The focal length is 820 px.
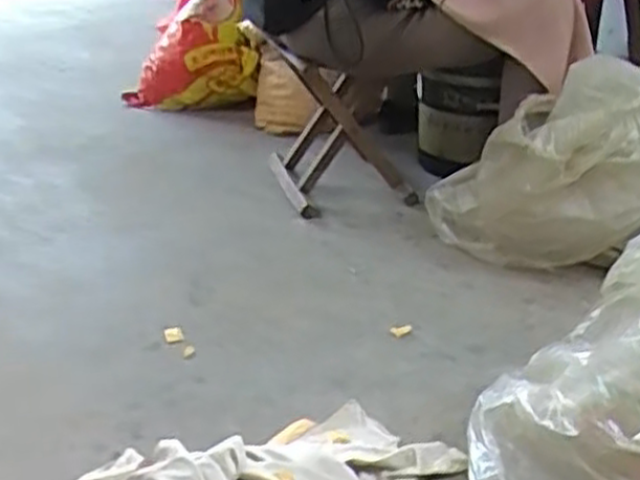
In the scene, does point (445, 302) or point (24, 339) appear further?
point (445, 302)

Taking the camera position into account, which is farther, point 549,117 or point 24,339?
point 549,117

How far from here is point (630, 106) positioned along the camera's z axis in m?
1.510

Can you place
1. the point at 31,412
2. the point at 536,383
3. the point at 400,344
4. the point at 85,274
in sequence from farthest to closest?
the point at 85,274 > the point at 400,344 > the point at 31,412 > the point at 536,383

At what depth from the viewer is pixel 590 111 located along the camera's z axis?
1498 millimetres

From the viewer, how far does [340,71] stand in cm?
198.9

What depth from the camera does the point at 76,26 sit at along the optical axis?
255.2 centimetres

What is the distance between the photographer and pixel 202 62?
2.437m

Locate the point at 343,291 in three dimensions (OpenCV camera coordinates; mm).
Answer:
(39, 87, 1369)

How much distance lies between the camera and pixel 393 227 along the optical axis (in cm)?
167.6

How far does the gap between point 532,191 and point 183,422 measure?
2.564ft

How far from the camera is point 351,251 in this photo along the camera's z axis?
1558mm

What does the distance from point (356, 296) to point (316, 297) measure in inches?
3.03

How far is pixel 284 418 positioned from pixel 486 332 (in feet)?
1.208

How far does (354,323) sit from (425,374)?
153mm

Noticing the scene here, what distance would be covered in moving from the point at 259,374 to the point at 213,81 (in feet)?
4.709

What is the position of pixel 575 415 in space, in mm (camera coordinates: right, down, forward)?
(291, 200, 924)

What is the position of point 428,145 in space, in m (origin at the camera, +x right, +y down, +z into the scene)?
(0.277, -0.241, 2.074)

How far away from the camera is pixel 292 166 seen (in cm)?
201.5

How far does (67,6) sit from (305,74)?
1198 mm

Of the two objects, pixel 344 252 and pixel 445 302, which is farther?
pixel 344 252

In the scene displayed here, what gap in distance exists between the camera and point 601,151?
1.503m

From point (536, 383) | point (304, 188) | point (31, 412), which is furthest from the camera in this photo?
point (304, 188)
